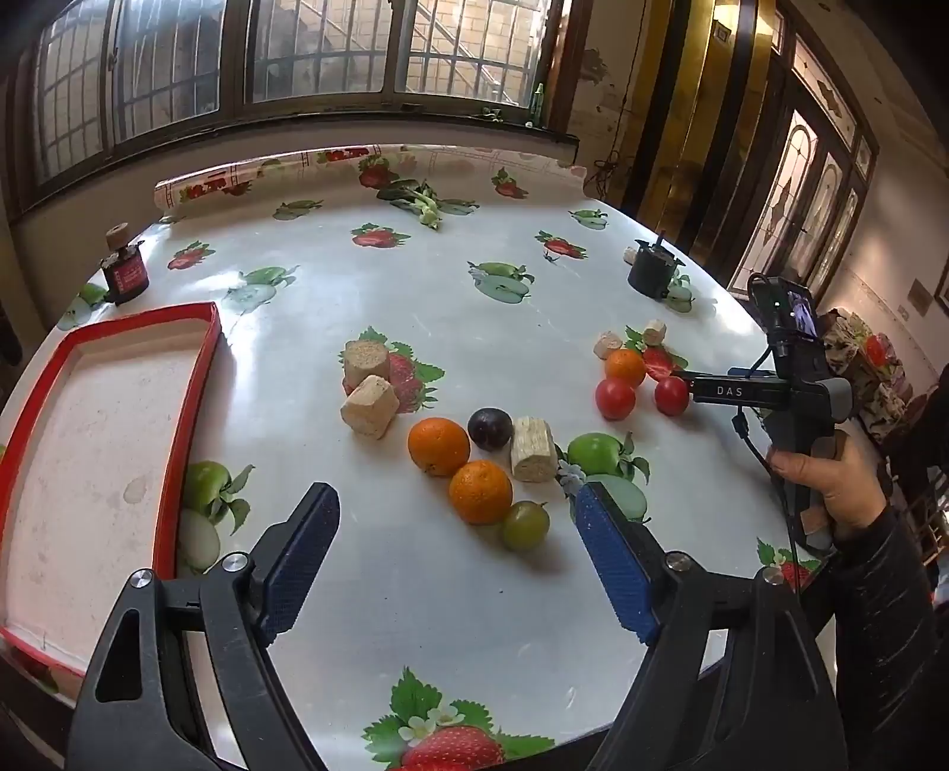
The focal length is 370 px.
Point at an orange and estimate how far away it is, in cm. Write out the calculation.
Pixel: (479, 491)
Endpoints: (466, 464), (495, 522)
Size in pixels = sqrt((495 - 466)^2 + (522 - 464)^2) = 65 px
Physical size: about 3.6 cm
Depth = focal length * physical size / size in pixels = 370 * 3.6 / 65 = 20.5 cm
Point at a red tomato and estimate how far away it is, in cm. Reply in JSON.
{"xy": [614, 394], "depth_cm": 25.2}
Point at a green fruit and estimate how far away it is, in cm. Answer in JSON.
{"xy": [525, 525], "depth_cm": 18.0}
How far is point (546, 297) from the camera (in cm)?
38.0
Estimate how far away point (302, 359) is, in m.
0.29
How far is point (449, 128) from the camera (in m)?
1.13
